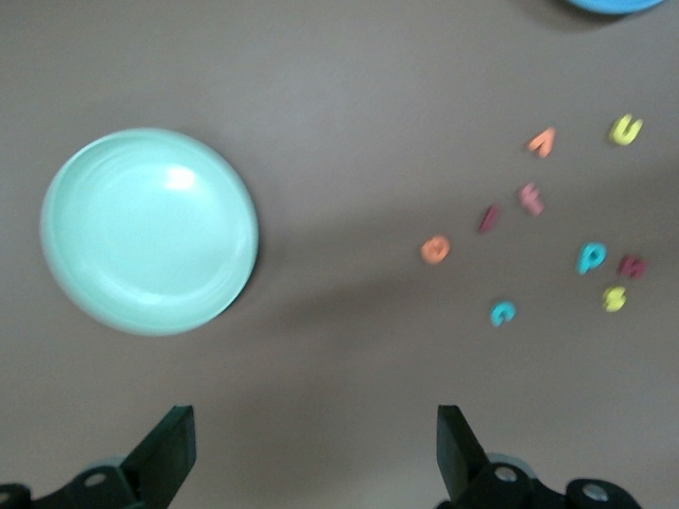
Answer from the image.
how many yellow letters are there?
there are two yellow letters.
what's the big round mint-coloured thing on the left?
it's a plate.
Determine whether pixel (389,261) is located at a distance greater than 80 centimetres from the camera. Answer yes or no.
no
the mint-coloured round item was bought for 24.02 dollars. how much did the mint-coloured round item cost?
it cost 24.02 dollars.
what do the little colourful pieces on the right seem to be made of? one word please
plastic
